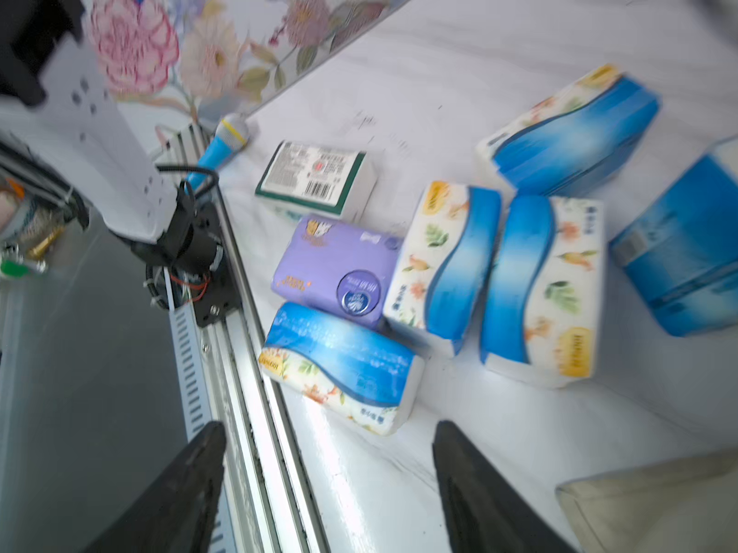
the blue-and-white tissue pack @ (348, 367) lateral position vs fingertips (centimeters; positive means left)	-1.6
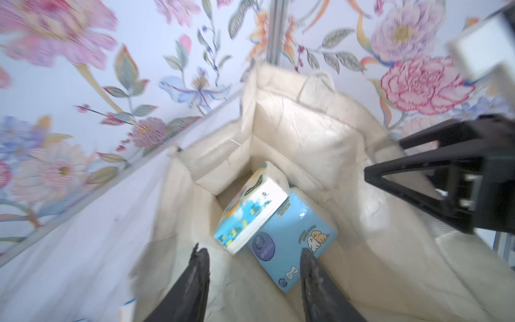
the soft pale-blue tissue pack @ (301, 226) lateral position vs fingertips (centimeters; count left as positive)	-7.4
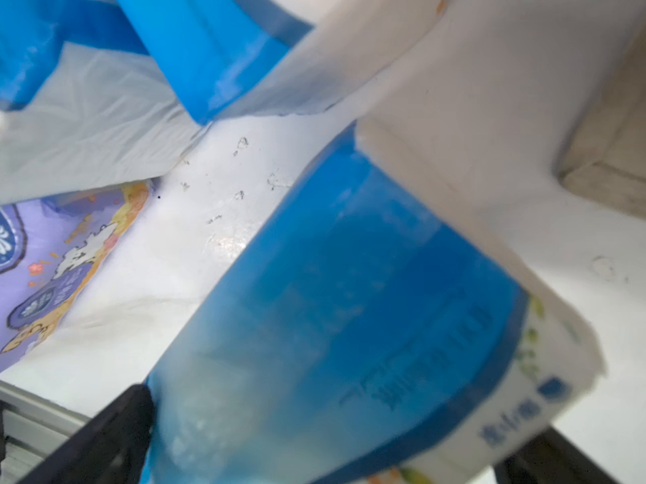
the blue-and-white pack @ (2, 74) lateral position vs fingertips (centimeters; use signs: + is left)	+6.7
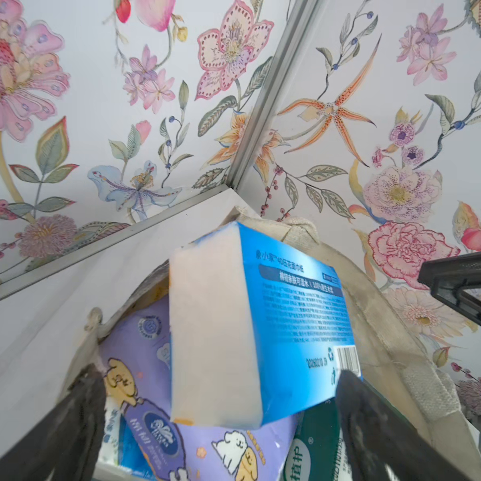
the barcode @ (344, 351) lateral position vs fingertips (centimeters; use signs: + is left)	-8.2
